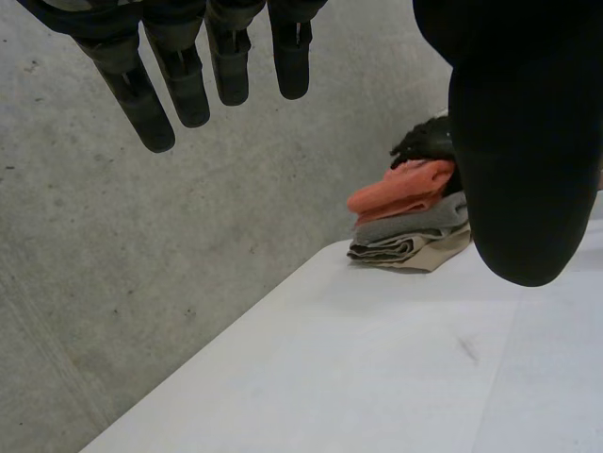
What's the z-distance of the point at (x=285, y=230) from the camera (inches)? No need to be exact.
37
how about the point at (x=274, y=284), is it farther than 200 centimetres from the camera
No
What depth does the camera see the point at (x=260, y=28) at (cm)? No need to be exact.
98
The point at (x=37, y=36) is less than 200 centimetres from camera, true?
Yes
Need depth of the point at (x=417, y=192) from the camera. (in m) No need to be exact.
0.59
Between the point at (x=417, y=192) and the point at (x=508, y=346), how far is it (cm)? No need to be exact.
28
